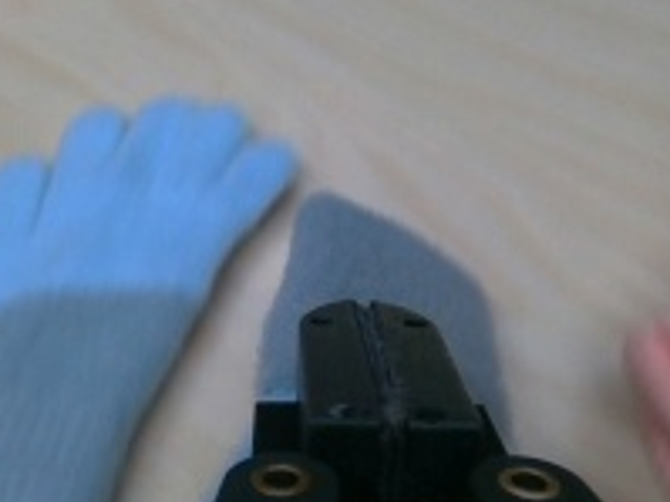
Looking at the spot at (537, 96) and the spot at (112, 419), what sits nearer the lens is the spot at (112, 419).
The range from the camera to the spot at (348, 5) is 25.5cm.
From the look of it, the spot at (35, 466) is 15.1cm from the camera.
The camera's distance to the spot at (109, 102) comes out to 23.2cm.
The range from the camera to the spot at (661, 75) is 23.6cm.
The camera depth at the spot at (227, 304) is 19.1cm.
